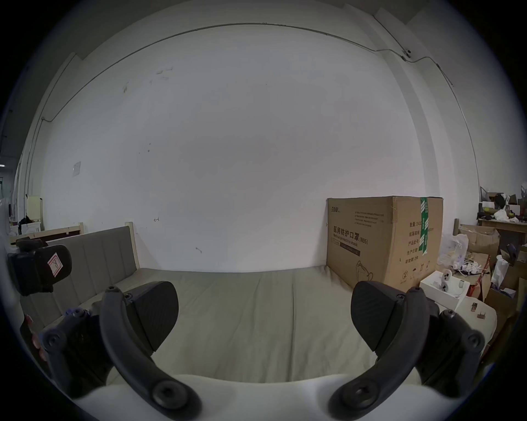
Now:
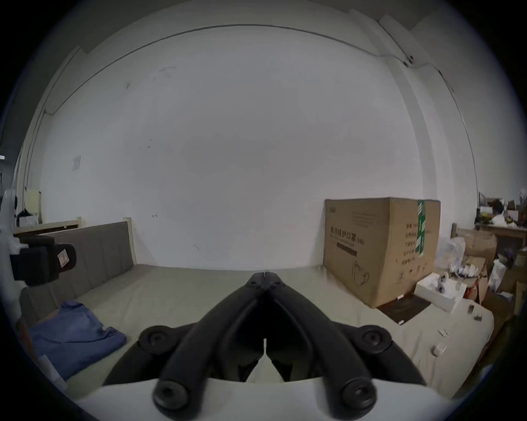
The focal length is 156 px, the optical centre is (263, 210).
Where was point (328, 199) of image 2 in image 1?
[330, 198]
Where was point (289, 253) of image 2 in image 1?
[292, 254]
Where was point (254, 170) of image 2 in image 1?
[255, 171]
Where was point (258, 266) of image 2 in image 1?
[260, 267]
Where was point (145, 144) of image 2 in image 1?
[144, 148]
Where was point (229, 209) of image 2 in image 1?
[230, 211]
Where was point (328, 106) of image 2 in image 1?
[327, 104]
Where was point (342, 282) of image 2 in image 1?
[346, 282]
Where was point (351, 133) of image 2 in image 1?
[351, 131]
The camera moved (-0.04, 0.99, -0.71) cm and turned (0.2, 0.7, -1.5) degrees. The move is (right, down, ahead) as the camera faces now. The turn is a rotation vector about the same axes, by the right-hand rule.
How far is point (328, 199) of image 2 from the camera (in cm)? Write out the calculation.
Same point in image 1: (330, 198)
Lens distortion: small
Corrected for the turn = (330, 198) rotated by (-0.2, -0.7, 1.5) degrees = (328, 200)
Parallax in y = 200 − 199 = 1 px, too small to triangulate
Depth by eye ≈ 104.8 cm
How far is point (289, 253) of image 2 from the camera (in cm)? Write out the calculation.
Same point in image 1: (292, 254)
Lens distortion: small
Corrected for the turn = (292, 254) rotated by (-0.2, -0.7, 1.5) degrees = (289, 255)
Parallax in y = 255 − 253 = 2 px, too small to triangulate
Depth by eye ≈ 106.9 cm
